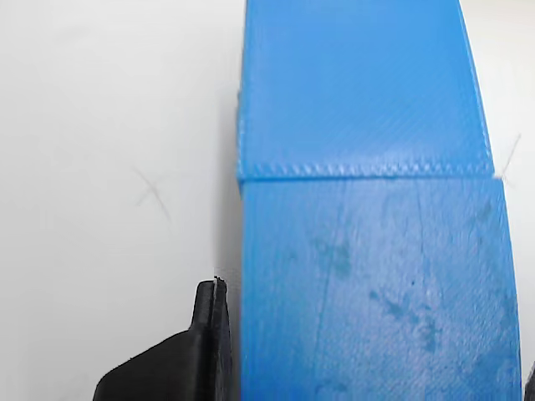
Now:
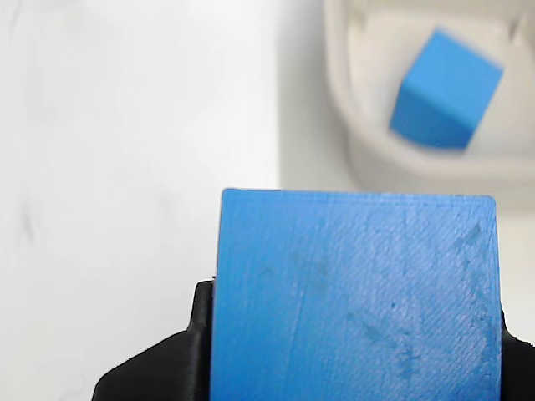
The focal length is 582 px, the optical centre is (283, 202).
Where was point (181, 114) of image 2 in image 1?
out of view
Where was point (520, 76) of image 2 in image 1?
out of view
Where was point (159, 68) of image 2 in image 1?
out of view
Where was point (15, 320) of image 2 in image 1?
out of view
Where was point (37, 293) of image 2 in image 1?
out of view
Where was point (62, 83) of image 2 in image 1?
out of view
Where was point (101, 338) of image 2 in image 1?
[68, 117]
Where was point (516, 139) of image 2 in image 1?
out of view
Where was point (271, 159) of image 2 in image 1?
out of view
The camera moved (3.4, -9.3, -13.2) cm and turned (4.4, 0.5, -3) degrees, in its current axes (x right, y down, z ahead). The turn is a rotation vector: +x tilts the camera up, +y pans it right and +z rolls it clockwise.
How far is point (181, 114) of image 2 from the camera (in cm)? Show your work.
Match in image 1: out of view, so can't triangulate
Depth by eye ≈ 35.7 cm
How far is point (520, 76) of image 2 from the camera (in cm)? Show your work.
Match in image 1: out of view, so can't triangulate
Depth by eye ≈ 38.3 cm
